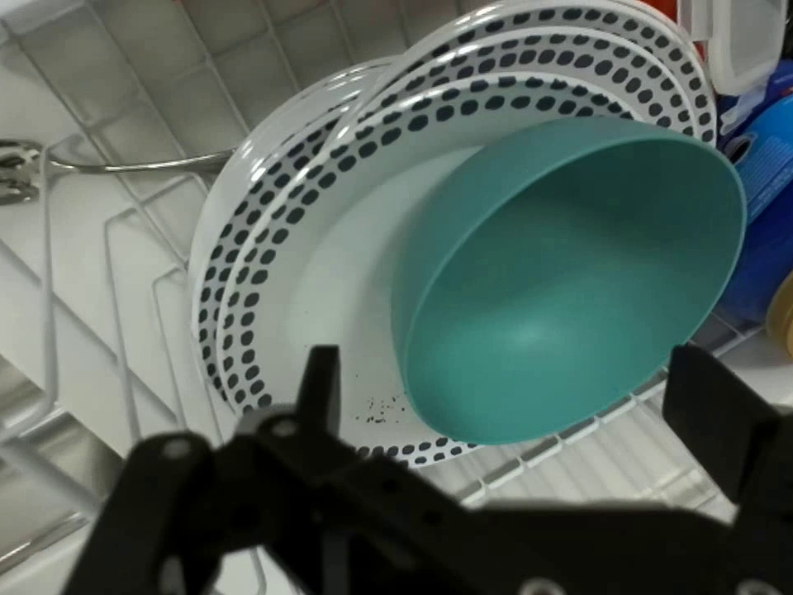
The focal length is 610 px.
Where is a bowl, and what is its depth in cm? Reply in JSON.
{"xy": [572, 273], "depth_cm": 33.2}
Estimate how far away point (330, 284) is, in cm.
29.7
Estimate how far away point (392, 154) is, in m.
0.262
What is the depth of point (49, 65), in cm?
27.6
